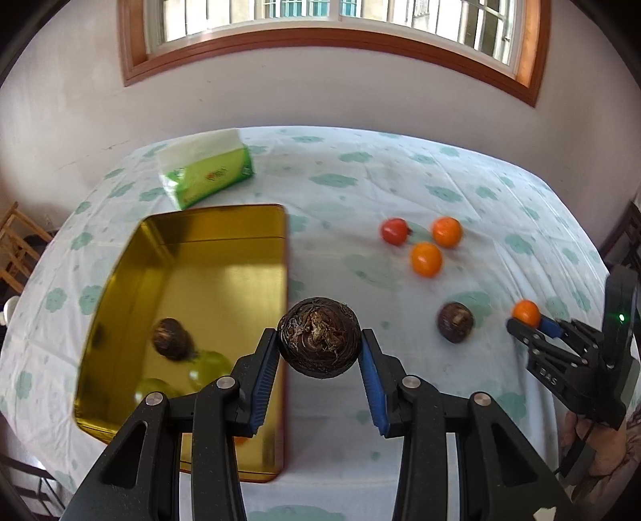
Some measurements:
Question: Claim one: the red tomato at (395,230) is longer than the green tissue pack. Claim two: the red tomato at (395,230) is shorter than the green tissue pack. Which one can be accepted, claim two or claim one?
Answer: claim two

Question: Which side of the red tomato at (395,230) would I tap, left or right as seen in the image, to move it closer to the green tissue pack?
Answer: right

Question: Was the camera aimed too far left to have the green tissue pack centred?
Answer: no

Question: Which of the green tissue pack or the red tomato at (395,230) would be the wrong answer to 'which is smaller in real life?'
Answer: the green tissue pack

